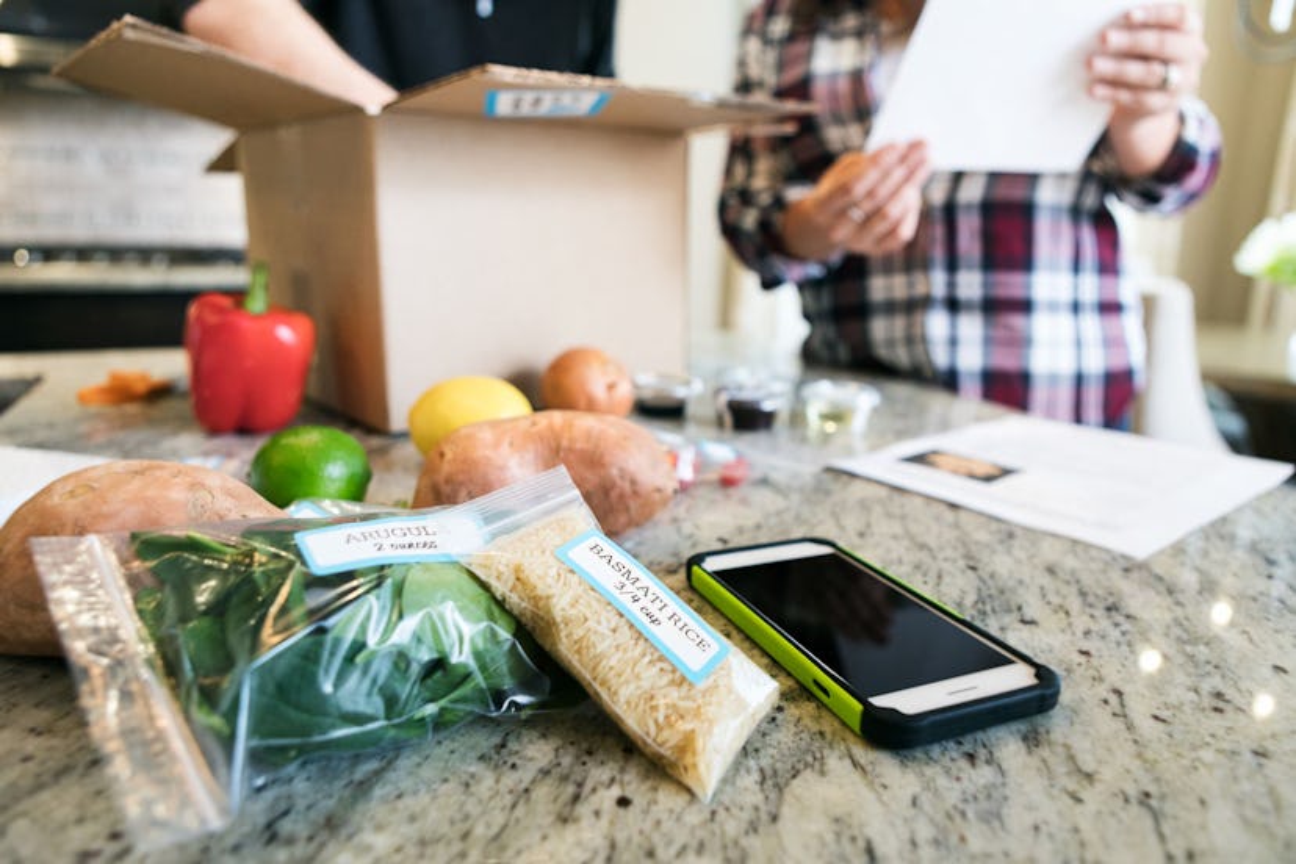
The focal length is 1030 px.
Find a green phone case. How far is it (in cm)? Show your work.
Pixel: (847, 697)
Edge pixels: (691, 584), (1047, 709)
Apparent span = √((1047 - 691)² + (709 - 584)²) = 377 px
True span ≈ 12.9 cm
Depth = focal length × true span / apparent span = 1030 × 12.9 / 377 = 35.2 cm
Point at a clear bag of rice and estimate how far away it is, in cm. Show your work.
Pixel: (622, 634)
Edge pixels: (496, 493), (734, 753)
Apparent span = √((734 - 496)² + (753 - 493)²) = 352 px
True span ≈ 11.9 cm
Depth = focal length × true span / apparent span = 1030 × 11.9 / 352 = 34.8 cm
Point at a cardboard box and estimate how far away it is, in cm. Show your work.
Pixel: (445, 212)
Edge pixels: (63, 74), (683, 268)
Apparent span = √((683 - 63)² + (268 - 74)²) = 650 px
True span ≈ 46.4 cm
Depth = focal length × true span / apparent span = 1030 × 46.4 / 650 = 73.5 cm
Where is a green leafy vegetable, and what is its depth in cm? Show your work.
Pixel: (324, 645)
Edge pixels: (140, 617), (550, 680)
Apparent span = √((550 - 140)² + (680 - 617)²) = 415 px
True span ≈ 13.0 cm
Depth = focal length × true span / apparent span = 1030 × 13.0 / 415 = 32.3 cm
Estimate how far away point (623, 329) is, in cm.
84.3
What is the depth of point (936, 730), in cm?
33.9
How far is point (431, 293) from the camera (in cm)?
71.2
